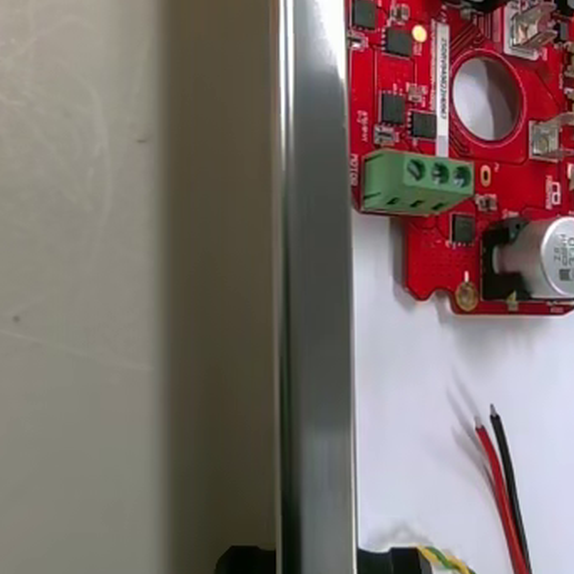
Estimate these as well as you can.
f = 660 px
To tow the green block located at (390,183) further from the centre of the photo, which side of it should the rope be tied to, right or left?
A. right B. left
A. right
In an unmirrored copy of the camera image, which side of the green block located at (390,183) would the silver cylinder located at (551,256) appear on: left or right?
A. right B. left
A. right
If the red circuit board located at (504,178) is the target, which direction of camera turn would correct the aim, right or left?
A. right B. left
A. right
